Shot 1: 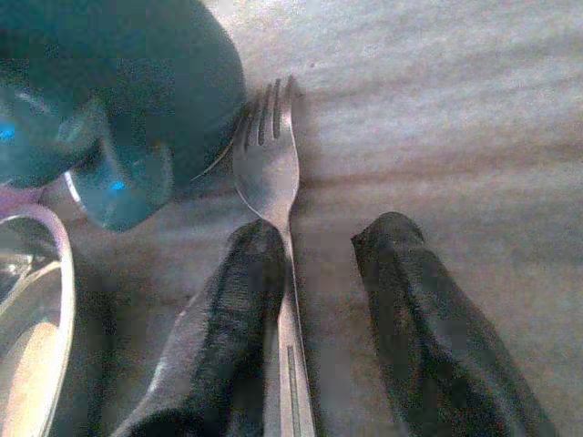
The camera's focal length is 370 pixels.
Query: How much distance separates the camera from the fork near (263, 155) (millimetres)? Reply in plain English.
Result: 124 mm, roughly.
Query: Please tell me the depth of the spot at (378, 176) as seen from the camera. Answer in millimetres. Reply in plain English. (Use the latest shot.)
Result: Looks like 104 mm.
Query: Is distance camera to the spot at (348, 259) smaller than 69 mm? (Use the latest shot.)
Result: no
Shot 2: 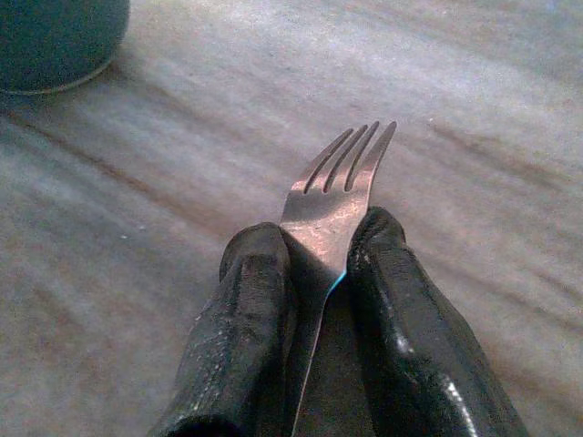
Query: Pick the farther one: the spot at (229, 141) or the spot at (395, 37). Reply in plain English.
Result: The spot at (395, 37), by depth.
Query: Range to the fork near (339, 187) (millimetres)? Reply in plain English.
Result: Approximately 113 mm.
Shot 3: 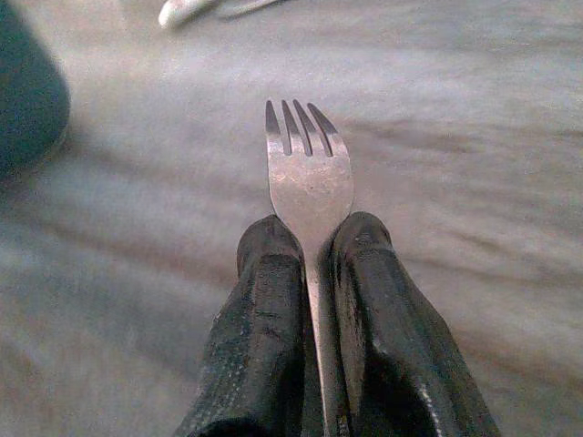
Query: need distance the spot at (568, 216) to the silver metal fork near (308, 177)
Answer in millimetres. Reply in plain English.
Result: About 76 mm apart.
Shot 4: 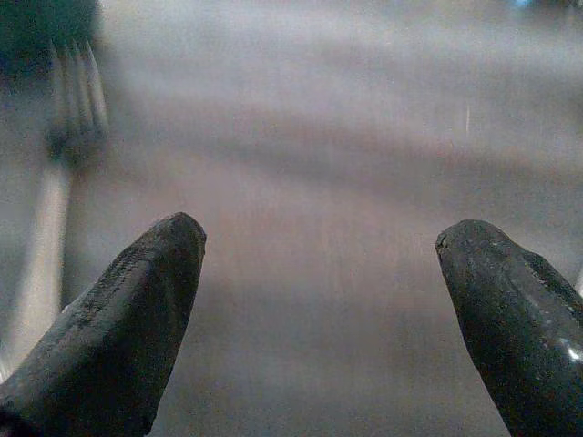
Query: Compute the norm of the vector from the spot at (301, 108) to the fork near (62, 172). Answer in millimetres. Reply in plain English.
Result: approx 111 mm
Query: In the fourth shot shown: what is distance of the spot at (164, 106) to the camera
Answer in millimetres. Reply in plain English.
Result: The camera is 182 mm from the spot at (164, 106).
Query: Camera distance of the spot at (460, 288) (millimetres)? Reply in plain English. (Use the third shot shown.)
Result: Approximately 94 mm.
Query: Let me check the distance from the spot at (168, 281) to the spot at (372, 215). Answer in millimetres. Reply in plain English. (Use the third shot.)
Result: The distance is about 64 mm.
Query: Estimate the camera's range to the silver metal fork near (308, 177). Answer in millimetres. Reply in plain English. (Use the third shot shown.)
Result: About 121 mm from the camera.
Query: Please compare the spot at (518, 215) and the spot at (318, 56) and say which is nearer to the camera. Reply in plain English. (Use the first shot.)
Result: The spot at (518, 215) is closer to the camera.
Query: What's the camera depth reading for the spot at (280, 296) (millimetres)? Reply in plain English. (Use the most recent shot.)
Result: Its depth is about 121 mm.
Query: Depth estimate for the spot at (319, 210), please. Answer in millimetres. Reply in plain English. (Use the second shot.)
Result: 107 mm from the camera.
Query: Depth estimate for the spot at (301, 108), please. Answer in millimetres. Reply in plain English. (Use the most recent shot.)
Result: It's 185 mm away.
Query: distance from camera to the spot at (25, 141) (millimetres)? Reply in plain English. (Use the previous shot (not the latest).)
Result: It's 140 mm away.
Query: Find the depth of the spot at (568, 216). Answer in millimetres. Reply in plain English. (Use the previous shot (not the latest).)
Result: It's 102 mm away.
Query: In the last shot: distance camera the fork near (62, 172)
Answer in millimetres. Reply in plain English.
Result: About 150 mm from the camera.
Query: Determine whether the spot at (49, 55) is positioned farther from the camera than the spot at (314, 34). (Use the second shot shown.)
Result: no
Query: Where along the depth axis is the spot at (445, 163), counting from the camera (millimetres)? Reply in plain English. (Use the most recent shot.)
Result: Somewhere near 164 mm.
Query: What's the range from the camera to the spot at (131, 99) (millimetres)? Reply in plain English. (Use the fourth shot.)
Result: Around 184 mm.
